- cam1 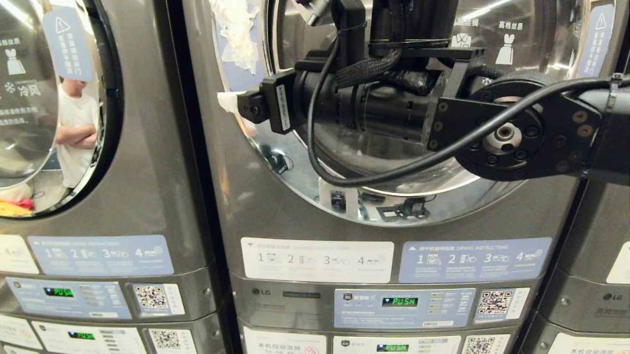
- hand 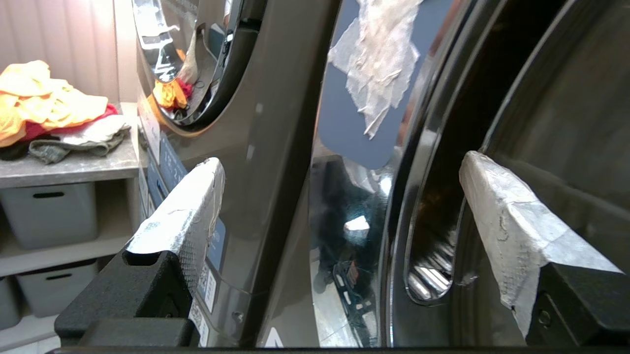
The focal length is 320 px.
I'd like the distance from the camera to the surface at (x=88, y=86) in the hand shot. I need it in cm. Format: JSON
{"value_cm": 132}
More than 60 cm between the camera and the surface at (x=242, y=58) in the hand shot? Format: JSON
{"value": false}
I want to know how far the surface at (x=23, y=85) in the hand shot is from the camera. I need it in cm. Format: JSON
{"value_cm": 95}
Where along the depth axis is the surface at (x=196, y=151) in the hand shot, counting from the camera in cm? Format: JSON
{"value_cm": 42}
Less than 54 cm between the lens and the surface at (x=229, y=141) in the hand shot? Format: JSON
{"value": true}
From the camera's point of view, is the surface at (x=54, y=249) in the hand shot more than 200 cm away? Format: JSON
{"value": false}
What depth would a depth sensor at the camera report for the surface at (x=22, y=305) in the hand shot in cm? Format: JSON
{"value_cm": 132}
